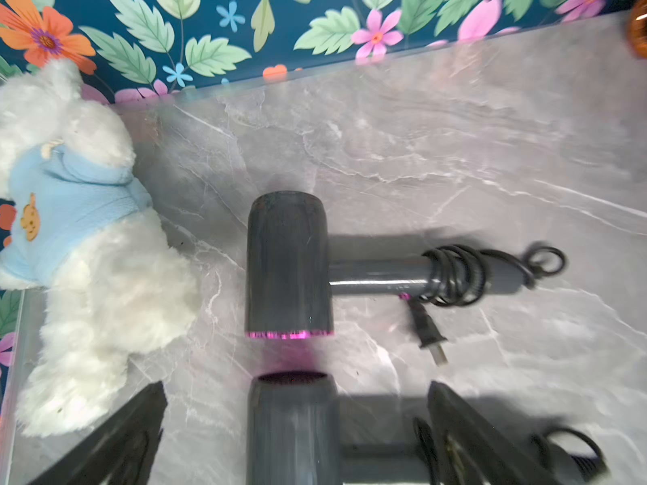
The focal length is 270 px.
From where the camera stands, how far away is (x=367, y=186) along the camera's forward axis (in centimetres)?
29.8

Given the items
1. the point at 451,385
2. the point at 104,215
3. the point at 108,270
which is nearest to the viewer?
the point at 108,270

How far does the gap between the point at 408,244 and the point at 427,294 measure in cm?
5.8

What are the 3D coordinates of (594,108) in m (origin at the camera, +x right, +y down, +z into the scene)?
(0.284, -0.133, 0.313)

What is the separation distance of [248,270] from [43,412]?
0.579 feet

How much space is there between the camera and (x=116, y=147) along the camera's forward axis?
7.63 inches

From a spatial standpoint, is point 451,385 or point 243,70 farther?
point 243,70

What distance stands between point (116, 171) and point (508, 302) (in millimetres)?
360

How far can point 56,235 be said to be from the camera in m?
0.198

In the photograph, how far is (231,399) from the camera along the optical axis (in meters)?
0.248

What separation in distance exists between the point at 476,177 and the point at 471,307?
0.127 m

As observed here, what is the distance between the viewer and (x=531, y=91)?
0.321m

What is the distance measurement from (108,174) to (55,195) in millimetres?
43

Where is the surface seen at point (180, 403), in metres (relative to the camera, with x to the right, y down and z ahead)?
(-0.138, 0.144, 0.248)

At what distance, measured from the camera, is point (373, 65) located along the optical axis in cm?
33.4

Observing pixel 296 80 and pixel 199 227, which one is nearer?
pixel 199 227

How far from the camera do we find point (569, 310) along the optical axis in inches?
10.37

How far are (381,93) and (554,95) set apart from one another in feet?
0.606

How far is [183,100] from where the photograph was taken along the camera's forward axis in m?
0.338

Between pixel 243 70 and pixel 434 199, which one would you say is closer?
pixel 434 199

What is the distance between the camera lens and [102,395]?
0.202 m

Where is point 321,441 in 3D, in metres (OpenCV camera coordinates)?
(-0.002, 0.132, 0.192)

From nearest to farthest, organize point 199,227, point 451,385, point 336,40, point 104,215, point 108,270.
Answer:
point 108,270 → point 104,215 → point 451,385 → point 199,227 → point 336,40
